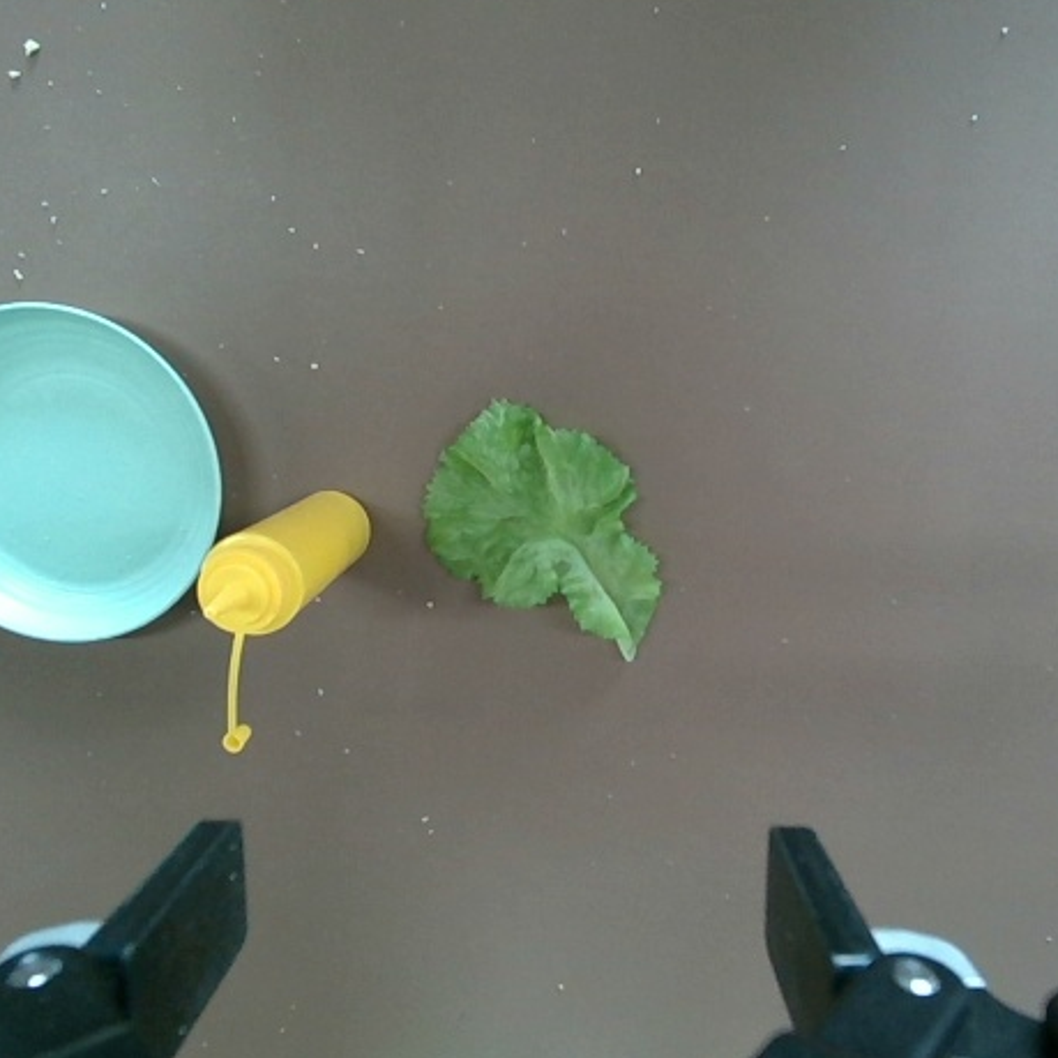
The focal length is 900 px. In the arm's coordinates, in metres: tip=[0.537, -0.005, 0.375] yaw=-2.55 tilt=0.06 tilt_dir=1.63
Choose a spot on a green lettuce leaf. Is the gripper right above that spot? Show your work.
Green lettuce leaf: pixel (542, 526)
Spot straight below the gripper: (568, 517)
Gap right in the image ≈ -0.016 m
Gap up in the image ≈ -0.005 m
Image right, in the arm's axes = (cos(yaw), sin(yaw)) = (cos(-2.55), sin(-2.55)) = (-0.830, -0.558)
Image up, in the arm's axes = (-sin(yaw), cos(yaw)) = (0.558, -0.830)
Move = gap right × image right + gap up × image up = -0.016 × (-0.830, -0.558) + (-0.005) × (0.558, -0.830) = (0.010, 0.013) m
Goal = tip + move = (0.537, -0.005) + (0.010, 0.013) = (0.547, 0.008) m
Length of the move = √(0.010² + 0.013²) = 0.016 m
Lined up (within 0.02 m)? 0.016 < 0.02, so yes
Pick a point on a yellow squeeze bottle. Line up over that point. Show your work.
Yellow squeeze bottle: pixel (284, 561)
Spot straight below the gripper: (568, 517)
Gap right in the image ≈ -0.125 m
Gap up in the image ≈ 0.004 m
Image right, in the arm's axes = (cos(yaw), sin(yaw)) = (cos(-2.55), sin(-2.55)) = (-0.830, -0.558)
Image up, in the arm's axes = (-sin(yaw), cos(yaw)) = (0.558, -0.830)
Move = gap right × image right + gap up × image up = -0.125 × (-0.830, -0.558) + 0.004 × (0.558, -0.830) = (0.106, 0.066) m
Goal = tip + move = (0.537, -0.005) + (0.106, 0.066) = (0.643, 0.061) m
Length of the move = √(0.106² + 0.066²) = 0.125 m
Lined up before the move (within 0.02 m)? 0.125 ≥ 0.02, so no
